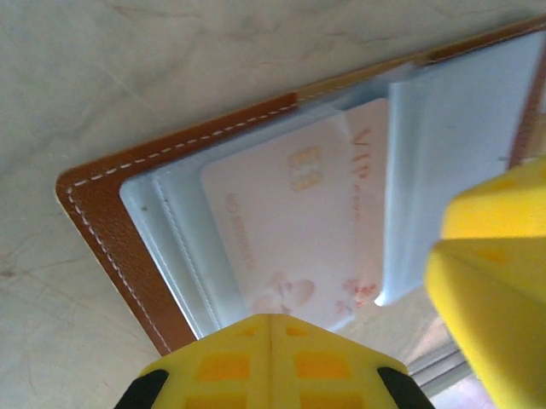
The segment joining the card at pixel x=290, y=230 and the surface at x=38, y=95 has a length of 2.5 in.
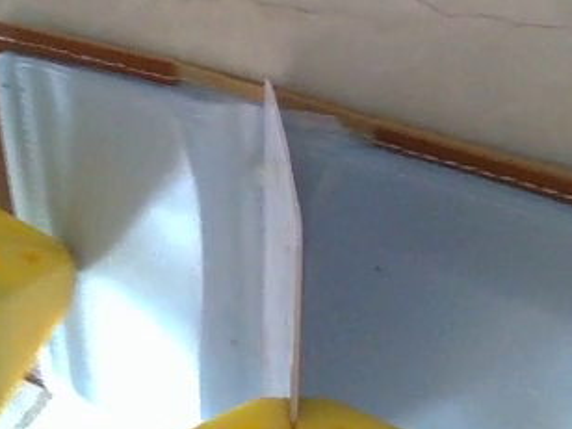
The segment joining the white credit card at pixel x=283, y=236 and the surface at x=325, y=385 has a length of 1.3 in.
